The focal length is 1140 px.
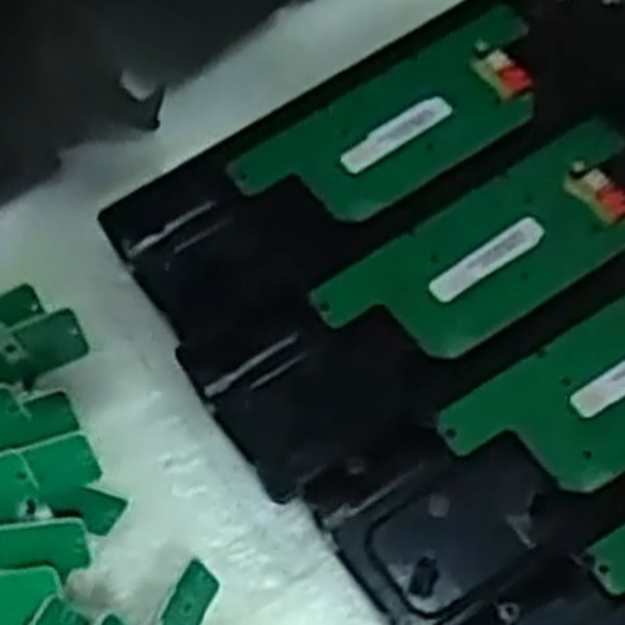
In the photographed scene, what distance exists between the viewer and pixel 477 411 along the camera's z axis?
403 millimetres

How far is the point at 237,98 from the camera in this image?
0.50 meters

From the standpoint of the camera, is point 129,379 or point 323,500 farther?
point 129,379

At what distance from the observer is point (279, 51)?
0.50 metres

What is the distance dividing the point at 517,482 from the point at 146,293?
158 millimetres

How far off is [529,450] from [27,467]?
0.557 feet

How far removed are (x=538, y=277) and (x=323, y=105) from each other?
11.3cm

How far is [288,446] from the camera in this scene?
40.2 centimetres

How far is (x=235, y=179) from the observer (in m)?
0.46

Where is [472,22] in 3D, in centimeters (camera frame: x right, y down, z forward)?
(6.6, -11.8, 48.8)

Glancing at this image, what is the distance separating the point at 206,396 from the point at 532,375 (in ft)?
0.39

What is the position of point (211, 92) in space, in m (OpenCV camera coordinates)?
(-0.042, -0.091, 0.493)

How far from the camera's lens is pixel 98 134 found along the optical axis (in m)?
0.48

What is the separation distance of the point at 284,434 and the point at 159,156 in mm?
146

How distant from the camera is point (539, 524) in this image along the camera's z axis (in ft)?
1.26

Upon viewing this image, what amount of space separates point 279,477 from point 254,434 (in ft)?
0.06

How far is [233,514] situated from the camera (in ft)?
1.32

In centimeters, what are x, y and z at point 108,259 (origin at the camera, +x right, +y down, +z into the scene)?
(-8.1, -2.0, 45.7)

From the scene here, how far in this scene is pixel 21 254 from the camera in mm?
465
